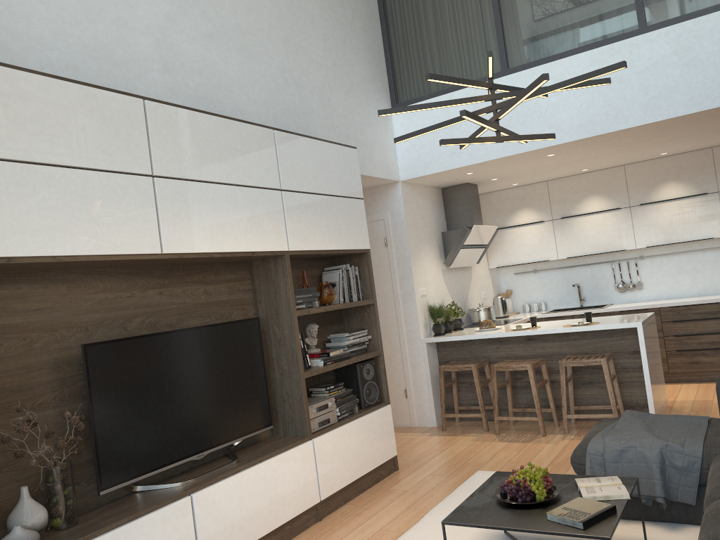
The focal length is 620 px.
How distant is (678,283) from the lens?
6.99 m

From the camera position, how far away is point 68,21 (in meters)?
3.20

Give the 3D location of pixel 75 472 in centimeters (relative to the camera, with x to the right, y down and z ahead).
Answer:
(-132, 94, 290)

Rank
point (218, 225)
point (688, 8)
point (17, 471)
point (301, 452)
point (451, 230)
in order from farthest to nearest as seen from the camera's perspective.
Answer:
point (451, 230) > point (688, 8) > point (301, 452) > point (218, 225) > point (17, 471)

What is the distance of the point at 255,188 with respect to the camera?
3729 millimetres

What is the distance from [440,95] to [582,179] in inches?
91.5

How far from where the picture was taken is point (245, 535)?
130 inches

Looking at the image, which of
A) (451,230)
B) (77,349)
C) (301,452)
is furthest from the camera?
(451,230)

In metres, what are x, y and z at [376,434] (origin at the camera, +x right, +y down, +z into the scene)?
(0.12, 1.19, 4.50)

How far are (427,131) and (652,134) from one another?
3162mm

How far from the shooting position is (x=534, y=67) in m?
5.36

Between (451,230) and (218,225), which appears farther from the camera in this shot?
(451,230)

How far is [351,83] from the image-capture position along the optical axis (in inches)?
218

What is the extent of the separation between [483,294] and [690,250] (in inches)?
91.1

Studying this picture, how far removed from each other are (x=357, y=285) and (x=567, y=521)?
2.58 meters

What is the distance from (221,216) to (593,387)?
3661mm

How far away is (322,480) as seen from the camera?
154 inches

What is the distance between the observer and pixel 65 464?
2727 millimetres

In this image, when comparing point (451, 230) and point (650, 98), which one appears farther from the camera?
point (451, 230)

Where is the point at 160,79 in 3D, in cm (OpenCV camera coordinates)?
(-117, -112, 367)

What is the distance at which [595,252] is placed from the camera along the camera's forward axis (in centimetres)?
714

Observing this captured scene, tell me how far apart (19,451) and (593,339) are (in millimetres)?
4436
